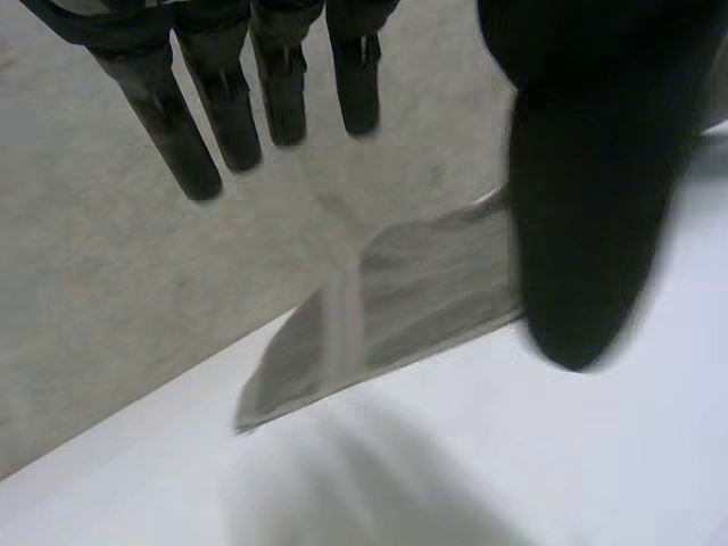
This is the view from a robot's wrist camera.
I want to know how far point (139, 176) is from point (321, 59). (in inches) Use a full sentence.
Measured point to point, point (139, 176) and point (321, 59) are 11.8 in apart.

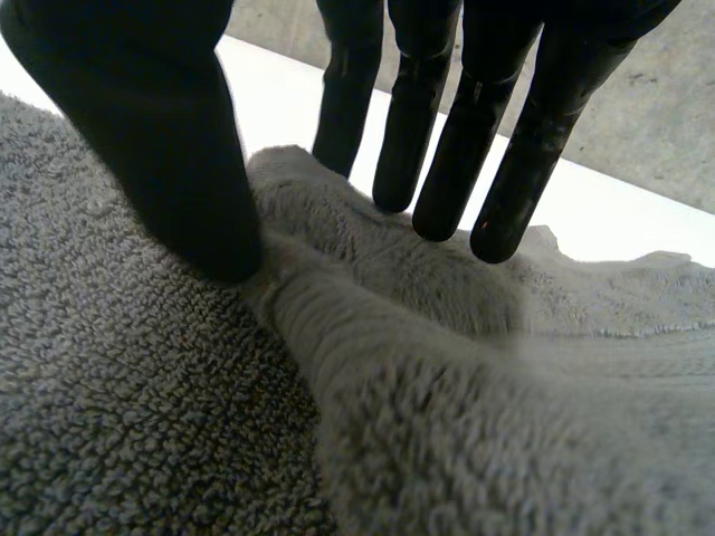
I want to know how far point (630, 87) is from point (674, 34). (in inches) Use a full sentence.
Measured point to point, point (630, 87) and point (674, 34) are 2.3 in apart.

